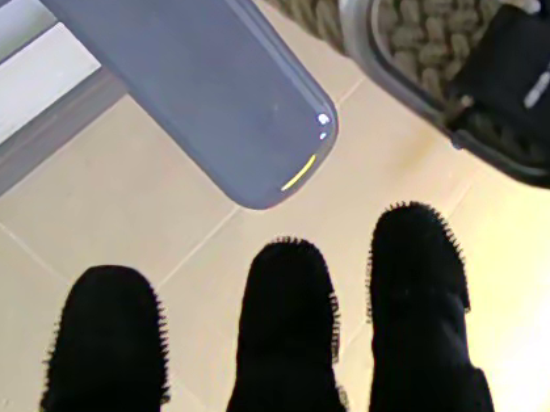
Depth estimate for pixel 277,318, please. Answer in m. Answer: approximately 0.128 meters
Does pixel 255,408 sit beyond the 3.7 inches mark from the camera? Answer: yep
